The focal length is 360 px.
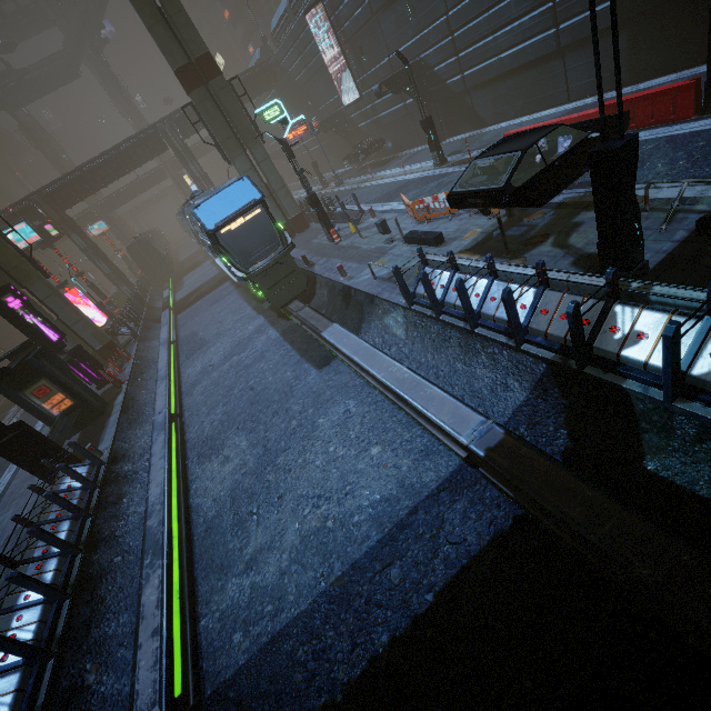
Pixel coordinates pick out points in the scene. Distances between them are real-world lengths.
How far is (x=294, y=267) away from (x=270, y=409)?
6.68m

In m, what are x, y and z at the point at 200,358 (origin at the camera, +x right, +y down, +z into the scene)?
(-7.92, 0.14, 18.17)

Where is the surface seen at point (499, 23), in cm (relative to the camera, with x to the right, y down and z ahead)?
(700, -1613, 1730)

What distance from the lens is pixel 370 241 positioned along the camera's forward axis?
15.7 m

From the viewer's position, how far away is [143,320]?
2775 cm

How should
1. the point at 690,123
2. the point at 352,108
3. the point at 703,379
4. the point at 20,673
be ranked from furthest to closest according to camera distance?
the point at 352,108, the point at 690,123, the point at 20,673, the point at 703,379

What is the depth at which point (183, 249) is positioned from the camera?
73.0m

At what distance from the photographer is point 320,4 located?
2627 centimetres

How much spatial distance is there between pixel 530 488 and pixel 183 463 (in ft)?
33.2

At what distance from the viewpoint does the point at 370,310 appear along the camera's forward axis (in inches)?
468

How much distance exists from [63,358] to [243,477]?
1372cm

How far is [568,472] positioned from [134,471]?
1237 cm

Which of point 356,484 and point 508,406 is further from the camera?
point 356,484

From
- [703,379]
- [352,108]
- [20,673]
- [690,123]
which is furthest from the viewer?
[352,108]

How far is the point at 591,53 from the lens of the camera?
603 inches

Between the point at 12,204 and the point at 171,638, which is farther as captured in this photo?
the point at 12,204

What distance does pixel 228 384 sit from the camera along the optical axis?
1423 cm

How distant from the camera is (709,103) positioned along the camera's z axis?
32.1 feet

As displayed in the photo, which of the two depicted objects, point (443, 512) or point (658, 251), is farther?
point (658, 251)

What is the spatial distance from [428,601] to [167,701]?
4.17 meters

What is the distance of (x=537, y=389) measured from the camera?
6496mm

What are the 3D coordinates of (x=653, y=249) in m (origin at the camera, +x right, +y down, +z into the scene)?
(5.87, -2.09, 7.00)

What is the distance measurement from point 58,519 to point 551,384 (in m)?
12.0
